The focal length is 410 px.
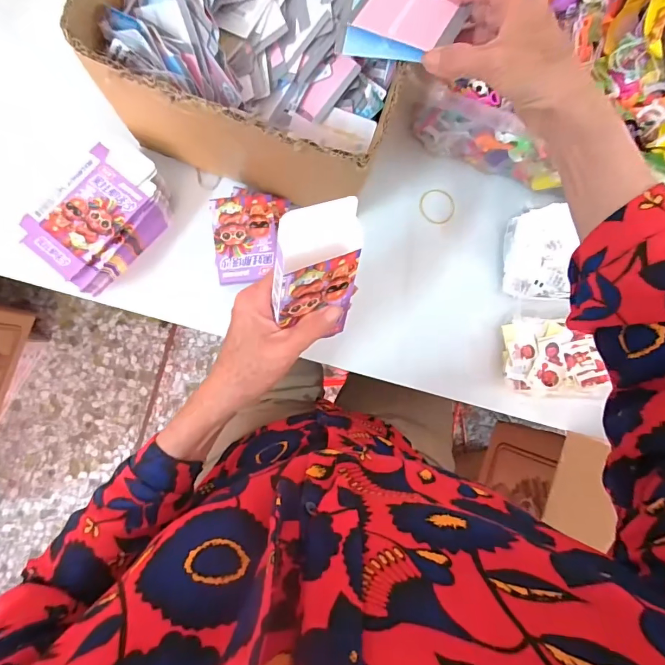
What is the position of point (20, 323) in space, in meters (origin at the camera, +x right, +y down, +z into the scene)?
(-0.653, -0.020, 0.853)

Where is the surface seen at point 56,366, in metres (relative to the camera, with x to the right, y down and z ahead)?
(-0.706, 0.088, 1.043)

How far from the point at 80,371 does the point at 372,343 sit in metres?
0.89

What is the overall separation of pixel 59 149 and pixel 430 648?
2.130 ft

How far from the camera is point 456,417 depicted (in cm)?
119.3

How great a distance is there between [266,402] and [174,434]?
23.3 cm

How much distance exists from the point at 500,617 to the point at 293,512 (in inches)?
5.66

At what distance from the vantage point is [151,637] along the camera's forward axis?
7.90 inches

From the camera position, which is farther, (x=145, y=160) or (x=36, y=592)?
(x=145, y=160)

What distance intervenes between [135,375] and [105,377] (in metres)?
0.07

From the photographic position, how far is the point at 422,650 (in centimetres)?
20.6

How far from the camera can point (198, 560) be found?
24.0 cm

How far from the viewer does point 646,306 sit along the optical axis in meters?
0.27

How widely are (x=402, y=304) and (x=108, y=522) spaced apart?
0.37m

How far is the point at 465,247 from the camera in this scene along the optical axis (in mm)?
513

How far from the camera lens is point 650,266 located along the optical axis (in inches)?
10.55

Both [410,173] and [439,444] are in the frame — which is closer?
[410,173]

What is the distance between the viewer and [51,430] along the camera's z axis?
1.03 meters

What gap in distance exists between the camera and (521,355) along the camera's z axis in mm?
491

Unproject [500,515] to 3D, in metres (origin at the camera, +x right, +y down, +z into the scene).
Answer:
(0.121, 0.132, 0.295)

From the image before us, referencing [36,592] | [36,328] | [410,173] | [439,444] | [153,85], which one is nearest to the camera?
[36,592]

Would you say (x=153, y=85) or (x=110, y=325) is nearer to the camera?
(x=153, y=85)

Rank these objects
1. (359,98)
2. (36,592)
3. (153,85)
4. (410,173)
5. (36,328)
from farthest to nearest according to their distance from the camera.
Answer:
(36,328)
(410,173)
(359,98)
(153,85)
(36,592)
